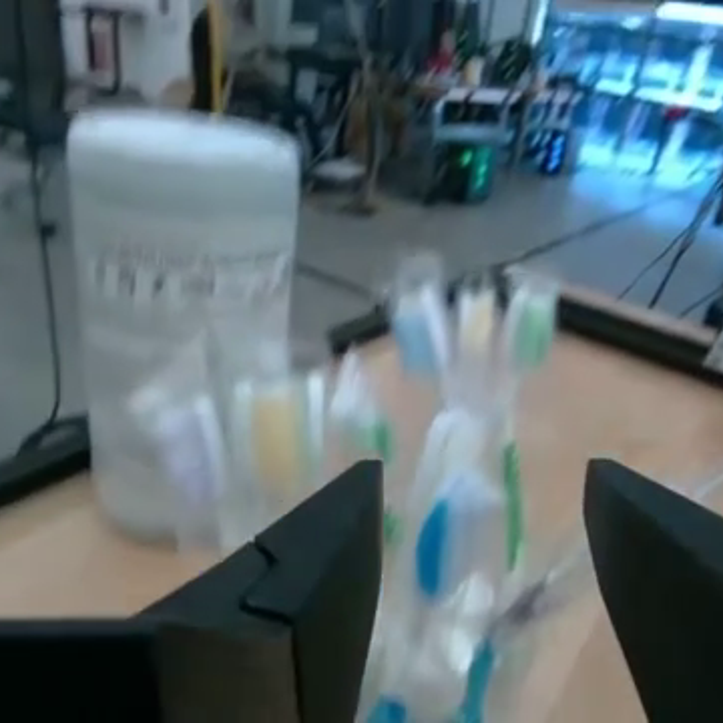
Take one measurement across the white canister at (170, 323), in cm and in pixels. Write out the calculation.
Actual span ≈ 9.7 cm
Opposite edges: (83, 323), (288, 323)
Span in pixels = 288 - 83 = 205 px
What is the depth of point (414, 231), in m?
4.193
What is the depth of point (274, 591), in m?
0.064
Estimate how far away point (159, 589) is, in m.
0.329
